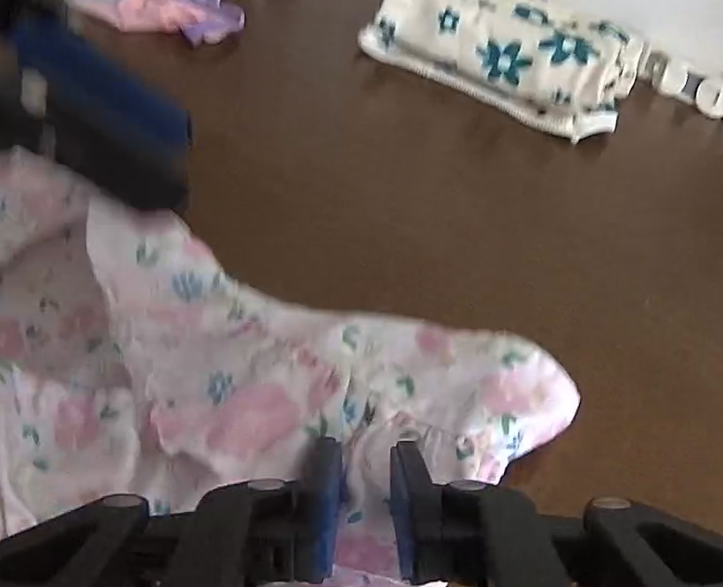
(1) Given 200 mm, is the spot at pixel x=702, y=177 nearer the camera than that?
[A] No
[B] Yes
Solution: A
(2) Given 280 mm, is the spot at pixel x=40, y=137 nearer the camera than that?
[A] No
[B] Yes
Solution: B
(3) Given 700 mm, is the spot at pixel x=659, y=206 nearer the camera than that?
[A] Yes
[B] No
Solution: A
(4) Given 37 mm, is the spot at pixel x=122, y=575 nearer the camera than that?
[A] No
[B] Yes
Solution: A
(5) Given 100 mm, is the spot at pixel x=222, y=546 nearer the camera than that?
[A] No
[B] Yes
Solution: B
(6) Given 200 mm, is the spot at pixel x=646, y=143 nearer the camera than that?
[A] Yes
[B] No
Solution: B
